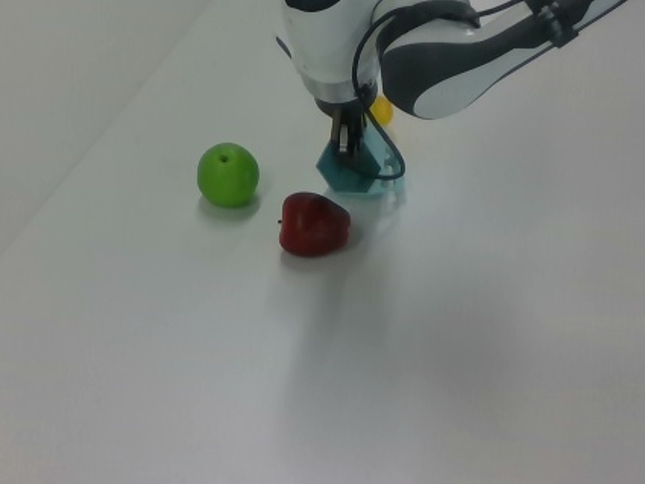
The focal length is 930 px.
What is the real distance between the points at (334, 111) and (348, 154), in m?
0.06
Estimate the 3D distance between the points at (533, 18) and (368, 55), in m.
0.19
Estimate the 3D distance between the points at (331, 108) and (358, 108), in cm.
3.1
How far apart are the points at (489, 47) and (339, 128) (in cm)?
27.5
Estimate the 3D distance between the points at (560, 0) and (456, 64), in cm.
10.1
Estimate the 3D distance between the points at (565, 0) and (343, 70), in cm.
22.9
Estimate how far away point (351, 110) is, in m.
1.04
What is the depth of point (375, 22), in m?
0.90
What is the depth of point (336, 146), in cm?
108.2
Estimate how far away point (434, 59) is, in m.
0.83
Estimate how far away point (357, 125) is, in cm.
109.9
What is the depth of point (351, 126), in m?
1.07
